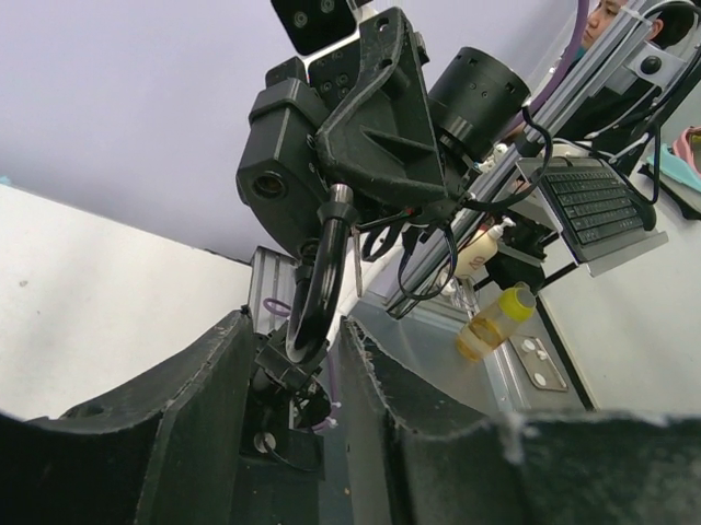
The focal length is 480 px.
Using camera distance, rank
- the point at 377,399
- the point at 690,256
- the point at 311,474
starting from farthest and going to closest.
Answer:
the point at 690,256 > the point at 311,474 > the point at 377,399

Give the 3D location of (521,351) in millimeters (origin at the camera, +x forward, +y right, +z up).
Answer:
(2627, 915, -482)

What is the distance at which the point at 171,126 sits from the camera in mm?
733

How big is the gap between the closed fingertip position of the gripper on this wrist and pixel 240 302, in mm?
661

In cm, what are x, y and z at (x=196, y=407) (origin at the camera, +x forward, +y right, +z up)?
(7.5, -2.5, -2.4)

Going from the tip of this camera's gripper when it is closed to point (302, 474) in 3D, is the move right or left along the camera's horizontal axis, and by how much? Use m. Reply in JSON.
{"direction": "left", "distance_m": 0.046}

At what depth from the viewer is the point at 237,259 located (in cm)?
90.6

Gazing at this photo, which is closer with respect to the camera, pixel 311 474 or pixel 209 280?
pixel 311 474

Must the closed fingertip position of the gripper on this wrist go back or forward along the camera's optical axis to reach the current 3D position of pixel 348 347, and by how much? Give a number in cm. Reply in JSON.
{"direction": "back", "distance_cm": 3.2}

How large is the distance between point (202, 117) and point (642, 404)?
2.405 meters

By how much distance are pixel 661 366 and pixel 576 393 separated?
43.5 centimetres

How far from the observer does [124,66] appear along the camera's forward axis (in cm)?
66.8

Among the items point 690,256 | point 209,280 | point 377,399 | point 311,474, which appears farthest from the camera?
point 690,256

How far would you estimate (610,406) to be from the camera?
95.82 inches

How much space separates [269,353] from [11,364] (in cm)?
31.1

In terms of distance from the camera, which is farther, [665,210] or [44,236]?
[665,210]

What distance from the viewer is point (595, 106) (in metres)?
0.700

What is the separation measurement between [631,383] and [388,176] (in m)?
2.627

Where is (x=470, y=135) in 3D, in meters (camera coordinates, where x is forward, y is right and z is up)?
(0.306, 0.074, 0.080)

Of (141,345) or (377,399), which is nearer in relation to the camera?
(377,399)

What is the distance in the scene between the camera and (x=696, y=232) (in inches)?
91.56

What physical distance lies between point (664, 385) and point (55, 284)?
2.487 m

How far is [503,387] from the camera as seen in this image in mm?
967

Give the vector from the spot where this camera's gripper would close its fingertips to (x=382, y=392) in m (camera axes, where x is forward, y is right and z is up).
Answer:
(-0.064, 0.024, -0.004)

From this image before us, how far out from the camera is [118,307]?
65.9 cm

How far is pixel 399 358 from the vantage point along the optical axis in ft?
2.909

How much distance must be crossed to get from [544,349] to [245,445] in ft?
8.110
